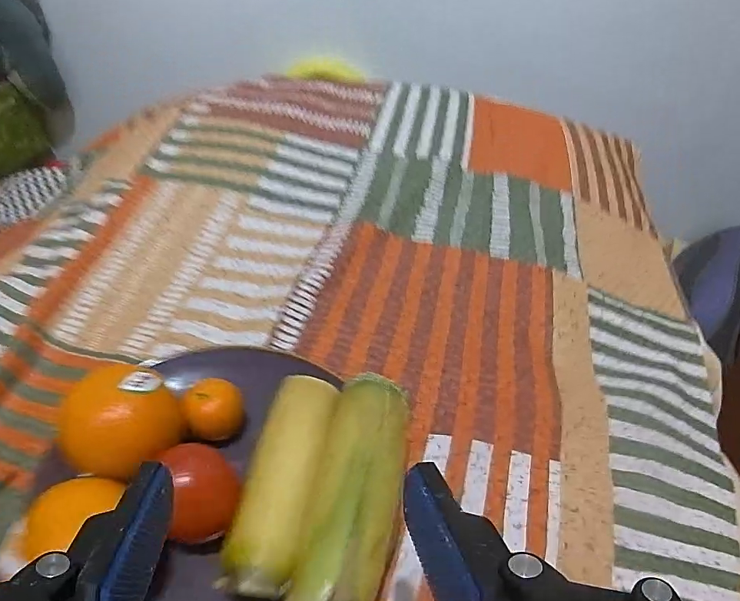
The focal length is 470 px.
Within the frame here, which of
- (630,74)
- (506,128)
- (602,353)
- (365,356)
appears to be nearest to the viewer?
(365,356)

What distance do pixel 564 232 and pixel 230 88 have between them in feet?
1.320

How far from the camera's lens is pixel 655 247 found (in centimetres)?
44.9

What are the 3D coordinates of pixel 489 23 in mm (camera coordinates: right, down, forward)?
(324, -693, 1021)

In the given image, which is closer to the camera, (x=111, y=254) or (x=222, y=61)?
(x=111, y=254)

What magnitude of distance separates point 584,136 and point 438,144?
212mm

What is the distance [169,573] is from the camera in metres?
0.179

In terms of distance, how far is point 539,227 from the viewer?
0.417 metres

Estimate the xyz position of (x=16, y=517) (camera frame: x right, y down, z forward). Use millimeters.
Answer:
(-191, 116, 186)

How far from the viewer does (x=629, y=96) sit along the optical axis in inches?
41.19

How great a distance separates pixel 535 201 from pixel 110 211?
39.9cm

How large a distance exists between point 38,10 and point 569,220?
159.7 centimetres

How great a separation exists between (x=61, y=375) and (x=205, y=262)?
0.145 m

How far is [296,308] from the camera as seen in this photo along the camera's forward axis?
0.326m

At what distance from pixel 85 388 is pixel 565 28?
1254mm

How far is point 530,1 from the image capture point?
0.960m

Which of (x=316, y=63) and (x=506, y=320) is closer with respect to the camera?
(x=506, y=320)

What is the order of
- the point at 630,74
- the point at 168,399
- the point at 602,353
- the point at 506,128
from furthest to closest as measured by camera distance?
the point at 630,74
the point at 506,128
the point at 602,353
the point at 168,399

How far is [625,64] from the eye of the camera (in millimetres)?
997

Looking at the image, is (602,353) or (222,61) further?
(222,61)

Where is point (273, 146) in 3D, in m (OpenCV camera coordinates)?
(-0.091, -0.155, 0.451)

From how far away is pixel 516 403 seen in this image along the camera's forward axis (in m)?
0.272

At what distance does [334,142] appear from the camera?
47.3cm
